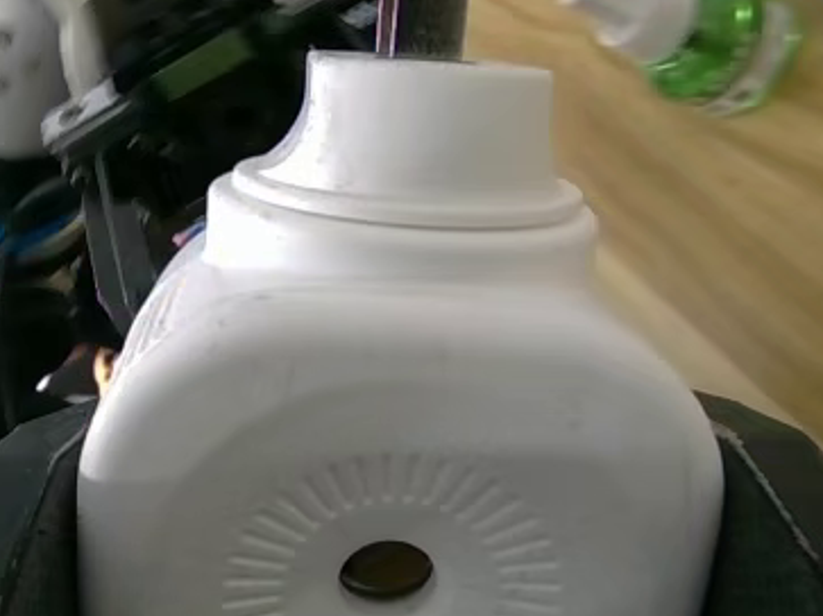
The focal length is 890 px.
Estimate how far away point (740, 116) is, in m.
0.326
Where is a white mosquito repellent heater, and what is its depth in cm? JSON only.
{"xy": [395, 549], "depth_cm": 8.1}
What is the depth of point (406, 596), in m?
0.082
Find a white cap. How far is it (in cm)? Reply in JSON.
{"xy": [631, 10], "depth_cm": 29.7}
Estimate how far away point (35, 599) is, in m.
0.069
